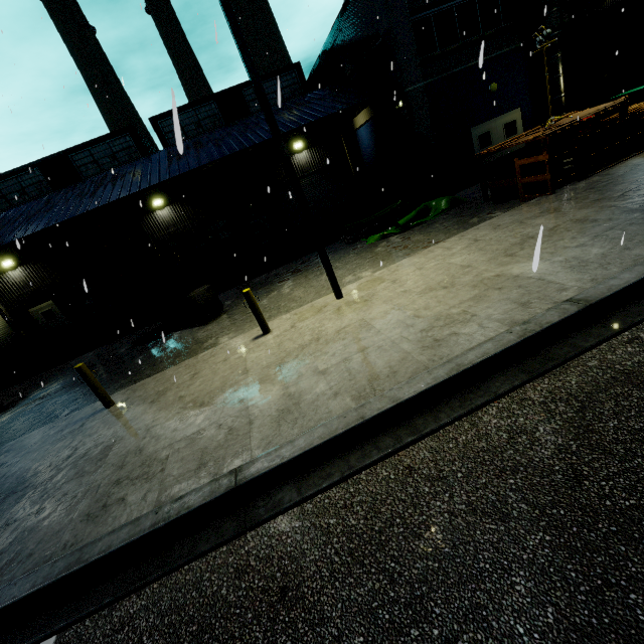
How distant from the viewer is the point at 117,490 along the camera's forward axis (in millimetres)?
4555

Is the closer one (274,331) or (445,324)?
(445,324)

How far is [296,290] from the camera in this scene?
11.3 meters

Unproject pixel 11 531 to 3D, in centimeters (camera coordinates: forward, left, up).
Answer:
(463, 447, -302)

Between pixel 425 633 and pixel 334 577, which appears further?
pixel 334 577

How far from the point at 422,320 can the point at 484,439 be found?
2.56 meters

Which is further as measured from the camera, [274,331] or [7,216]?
[7,216]

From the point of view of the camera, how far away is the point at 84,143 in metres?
20.6

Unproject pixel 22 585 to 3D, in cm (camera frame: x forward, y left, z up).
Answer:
(361, 335, -295)

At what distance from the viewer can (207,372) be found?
7191 millimetres

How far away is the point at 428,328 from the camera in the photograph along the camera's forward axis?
17.4 ft

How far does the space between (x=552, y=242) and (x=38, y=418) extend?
13.9 m

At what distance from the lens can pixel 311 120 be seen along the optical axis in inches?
607

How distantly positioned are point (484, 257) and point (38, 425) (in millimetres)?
12254

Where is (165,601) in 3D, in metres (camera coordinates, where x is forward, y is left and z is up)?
(3.12, 1.52, -2.71)

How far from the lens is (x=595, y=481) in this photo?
8.69 feet

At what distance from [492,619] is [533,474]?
1.22 m

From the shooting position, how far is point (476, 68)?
15.1 m

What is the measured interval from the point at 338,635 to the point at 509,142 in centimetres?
1315

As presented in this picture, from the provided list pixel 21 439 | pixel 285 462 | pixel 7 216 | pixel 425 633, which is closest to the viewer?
pixel 425 633

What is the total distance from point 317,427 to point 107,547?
2.69m

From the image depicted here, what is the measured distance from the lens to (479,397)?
382 cm

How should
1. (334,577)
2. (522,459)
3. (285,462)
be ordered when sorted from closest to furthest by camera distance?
(334,577), (522,459), (285,462)
